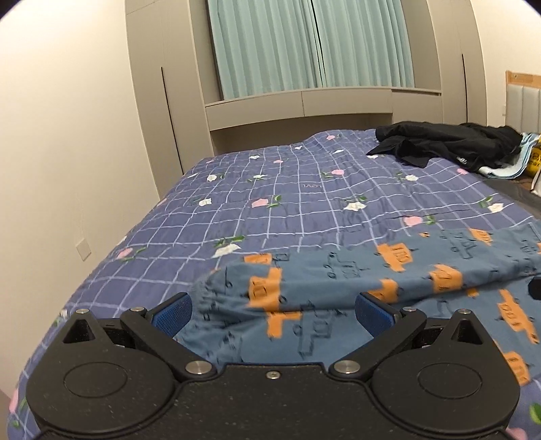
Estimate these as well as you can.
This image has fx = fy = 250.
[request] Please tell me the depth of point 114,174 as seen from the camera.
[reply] I'd estimate 1387 mm.
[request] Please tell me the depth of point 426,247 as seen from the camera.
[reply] I'd estimate 340 mm.
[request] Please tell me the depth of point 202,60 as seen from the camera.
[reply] I'd estimate 1547 mm.
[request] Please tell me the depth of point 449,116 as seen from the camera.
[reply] I'd estimate 1512 mm.
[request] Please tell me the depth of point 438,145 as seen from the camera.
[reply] I'd estimate 775 mm.
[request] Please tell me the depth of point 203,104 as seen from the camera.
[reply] I'd estimate 1599 mm.
